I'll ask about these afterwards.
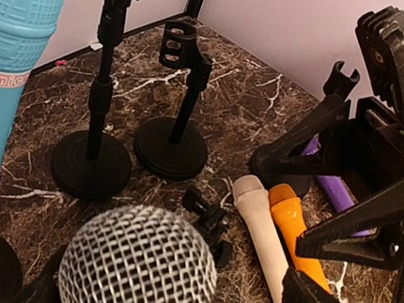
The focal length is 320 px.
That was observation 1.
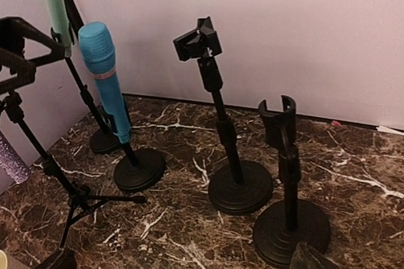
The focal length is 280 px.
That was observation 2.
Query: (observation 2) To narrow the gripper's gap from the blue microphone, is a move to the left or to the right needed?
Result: left
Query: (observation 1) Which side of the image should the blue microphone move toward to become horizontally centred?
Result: right
